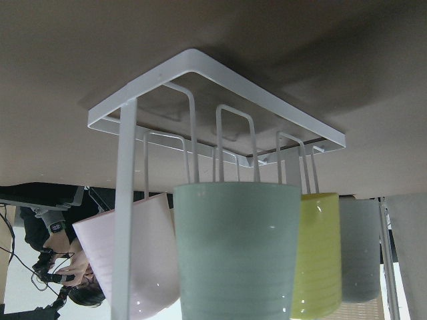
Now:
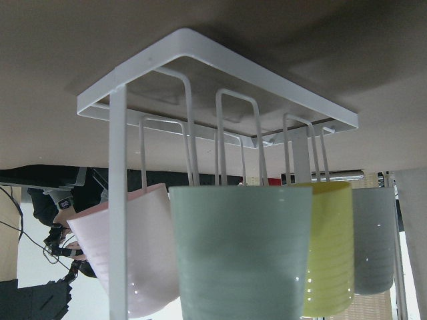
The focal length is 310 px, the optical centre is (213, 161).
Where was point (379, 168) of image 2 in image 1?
[370, 193]
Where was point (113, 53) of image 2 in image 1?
[127, 69]
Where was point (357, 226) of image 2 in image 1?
[345, 235]
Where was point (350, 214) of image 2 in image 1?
[338, 220]
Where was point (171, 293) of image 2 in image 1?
[169, 296]
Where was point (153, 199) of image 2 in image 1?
[155, 205]
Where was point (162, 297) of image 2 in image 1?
[161, 299]
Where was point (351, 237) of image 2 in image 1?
[339, 242]
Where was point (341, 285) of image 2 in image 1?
[328, 287]
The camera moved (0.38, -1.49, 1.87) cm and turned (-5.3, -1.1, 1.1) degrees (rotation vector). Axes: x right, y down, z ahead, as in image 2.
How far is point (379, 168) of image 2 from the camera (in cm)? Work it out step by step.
In image 1: (370, 193)
Lens distortion: small
Corrected for the turn = (370, 193) rotated by (5.3, 1.1, -1.1) degrees = (377, 161)
Parallax in y = 161 - 168 = -7 px, too small to triangulate
Depth by eye ≈ 76.6 cm
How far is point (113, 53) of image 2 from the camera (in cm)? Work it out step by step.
In image 1: (127, 69)
Lens distortion: small
Corrected for the turn = (127, 69) rotated by (5.3, 1.1, -1.1) degrees = (129, 39)
Parallax in x = 129 - 113 = 16 px
Pixels from centre = 129 - 213 = -84 px
Depth = (focal length * move right - pixels from centre * move ahead) / parallax = (310 * 0.38 - (-84) * 1.87) / 16 = (117.8 - (-157.08)) / 16 = 274.88 / 16 = 17.2 cm
